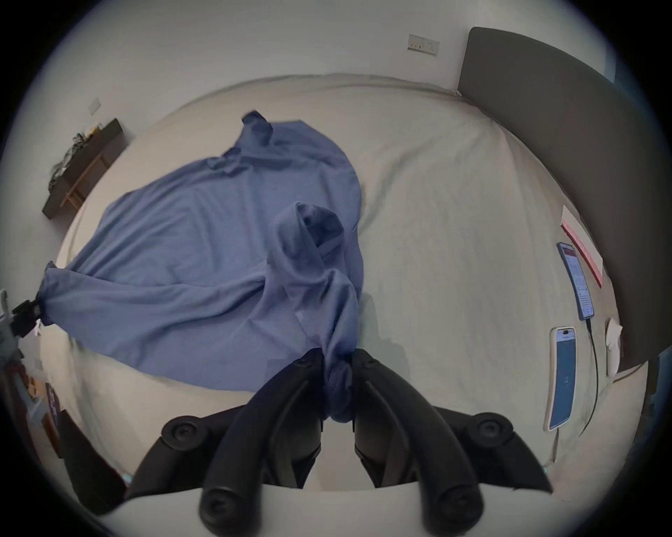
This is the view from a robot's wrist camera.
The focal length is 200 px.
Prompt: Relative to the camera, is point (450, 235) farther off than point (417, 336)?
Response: Yes

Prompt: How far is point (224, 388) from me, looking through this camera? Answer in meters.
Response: Roughly 0.146 metres from the viewpoint.

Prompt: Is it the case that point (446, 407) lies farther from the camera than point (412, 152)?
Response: No

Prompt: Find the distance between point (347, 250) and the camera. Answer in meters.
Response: 0.206 metres.

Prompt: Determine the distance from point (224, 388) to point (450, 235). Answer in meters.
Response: Somewhere around 0.302 metres.

